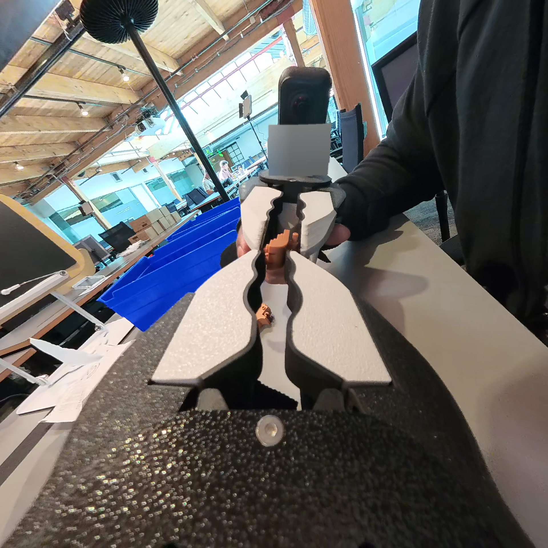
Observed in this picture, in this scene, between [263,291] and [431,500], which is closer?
[431,500]

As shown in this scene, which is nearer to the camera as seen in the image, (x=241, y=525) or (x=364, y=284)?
(x=241, y=525)

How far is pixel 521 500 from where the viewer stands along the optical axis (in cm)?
11.0

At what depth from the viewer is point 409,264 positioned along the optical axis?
10.93 inches

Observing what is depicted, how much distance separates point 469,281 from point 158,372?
0.27 meters

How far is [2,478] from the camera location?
0.29 m

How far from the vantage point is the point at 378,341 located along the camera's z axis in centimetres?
7.3

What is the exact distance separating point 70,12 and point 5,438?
14.193 feet

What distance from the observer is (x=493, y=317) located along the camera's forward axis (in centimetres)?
18.4

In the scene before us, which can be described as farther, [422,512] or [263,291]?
[263,291]

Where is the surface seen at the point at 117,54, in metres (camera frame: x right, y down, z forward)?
(-2.610, -3.673, 3.840)

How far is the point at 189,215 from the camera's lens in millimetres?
3278

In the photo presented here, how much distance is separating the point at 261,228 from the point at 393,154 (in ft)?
0.99

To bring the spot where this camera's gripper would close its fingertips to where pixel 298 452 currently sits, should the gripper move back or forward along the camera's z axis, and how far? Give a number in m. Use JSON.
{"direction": "back", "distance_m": 0.097}

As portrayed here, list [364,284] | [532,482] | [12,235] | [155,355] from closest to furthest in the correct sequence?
[155,355]
[532,482]
[364,284]
[12,235]

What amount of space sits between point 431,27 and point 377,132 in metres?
1.44

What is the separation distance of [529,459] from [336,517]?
0.15 meters

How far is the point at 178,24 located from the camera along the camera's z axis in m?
3.95

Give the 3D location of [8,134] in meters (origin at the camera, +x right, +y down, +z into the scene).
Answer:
(-4.341, -2.288, 3.758)

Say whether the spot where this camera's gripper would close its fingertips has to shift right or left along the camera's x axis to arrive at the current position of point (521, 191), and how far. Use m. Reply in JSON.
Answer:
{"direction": "right", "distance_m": 0.177}

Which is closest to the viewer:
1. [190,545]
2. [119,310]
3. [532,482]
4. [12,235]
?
[190,545]

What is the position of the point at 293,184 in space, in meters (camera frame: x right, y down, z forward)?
(0.018, -0.084, 0.215)

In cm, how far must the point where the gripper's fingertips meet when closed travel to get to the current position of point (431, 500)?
11.8

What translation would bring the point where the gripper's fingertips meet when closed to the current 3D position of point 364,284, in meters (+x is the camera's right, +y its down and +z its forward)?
(0.112, 0.024, 0.141)

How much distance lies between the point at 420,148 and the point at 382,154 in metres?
0.05

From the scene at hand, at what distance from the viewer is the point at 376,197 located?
0.34m

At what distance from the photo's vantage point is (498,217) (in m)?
0.19
